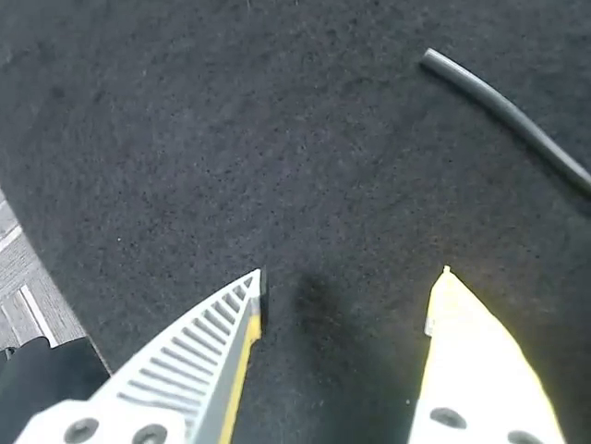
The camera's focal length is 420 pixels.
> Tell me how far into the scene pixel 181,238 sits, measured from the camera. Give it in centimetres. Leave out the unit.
15
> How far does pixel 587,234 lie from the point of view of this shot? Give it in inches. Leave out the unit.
5
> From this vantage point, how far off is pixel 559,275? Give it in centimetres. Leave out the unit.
12
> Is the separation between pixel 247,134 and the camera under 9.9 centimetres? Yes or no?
no
